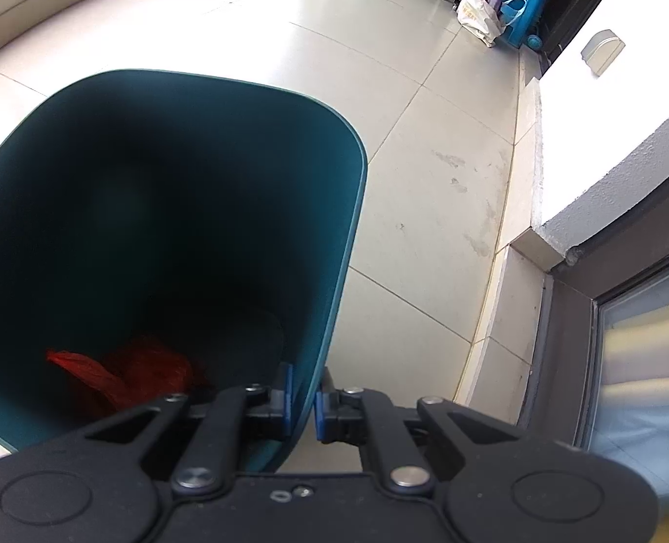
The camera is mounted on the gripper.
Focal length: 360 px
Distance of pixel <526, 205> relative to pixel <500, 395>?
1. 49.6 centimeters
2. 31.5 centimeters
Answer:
2
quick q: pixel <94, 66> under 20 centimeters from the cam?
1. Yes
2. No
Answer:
2
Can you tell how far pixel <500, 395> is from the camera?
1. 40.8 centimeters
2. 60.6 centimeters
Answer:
1
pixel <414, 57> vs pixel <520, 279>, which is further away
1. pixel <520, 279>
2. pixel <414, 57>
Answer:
2
